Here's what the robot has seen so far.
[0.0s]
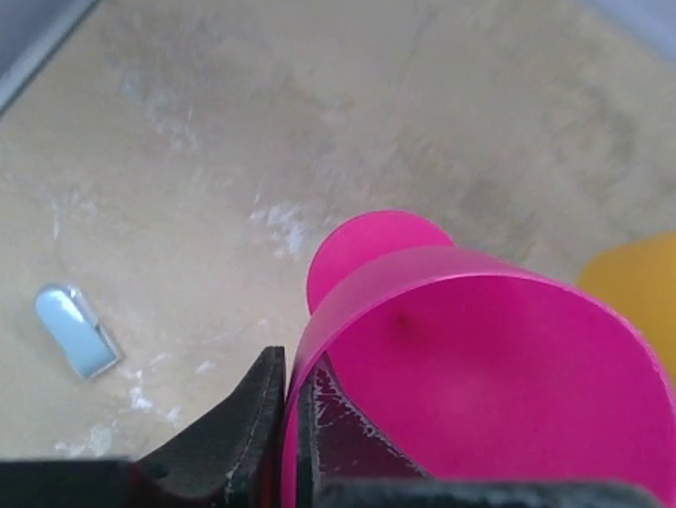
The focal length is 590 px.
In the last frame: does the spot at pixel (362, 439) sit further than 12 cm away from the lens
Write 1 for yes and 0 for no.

0

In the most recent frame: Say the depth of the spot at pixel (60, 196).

roughly 41 cm

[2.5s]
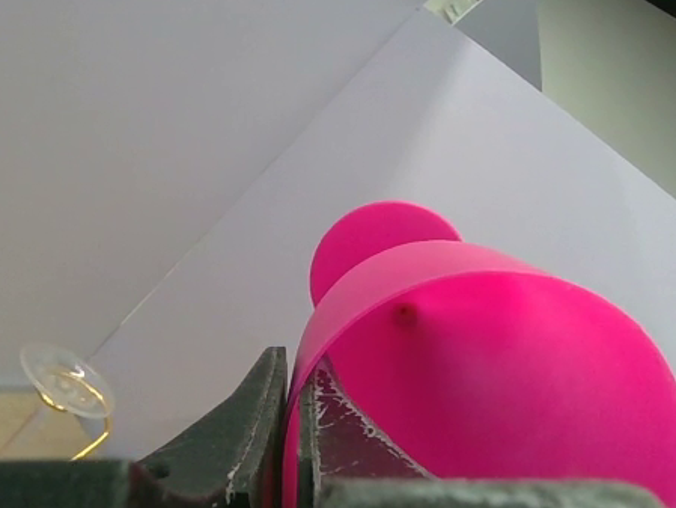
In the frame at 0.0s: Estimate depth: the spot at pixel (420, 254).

roughly 15 cm

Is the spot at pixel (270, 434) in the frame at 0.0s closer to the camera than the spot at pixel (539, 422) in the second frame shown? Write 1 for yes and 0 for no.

1

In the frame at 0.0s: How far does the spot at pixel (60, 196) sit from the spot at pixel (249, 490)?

roughly 40 cm

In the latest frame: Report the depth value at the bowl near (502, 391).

roughly 18 cm

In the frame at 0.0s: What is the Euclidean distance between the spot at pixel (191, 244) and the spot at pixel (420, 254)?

roughly 30 cm

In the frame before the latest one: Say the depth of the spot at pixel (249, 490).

roughly 7 cm

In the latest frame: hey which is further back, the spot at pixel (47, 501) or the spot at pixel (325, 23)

the spot at pixel (325, 23)

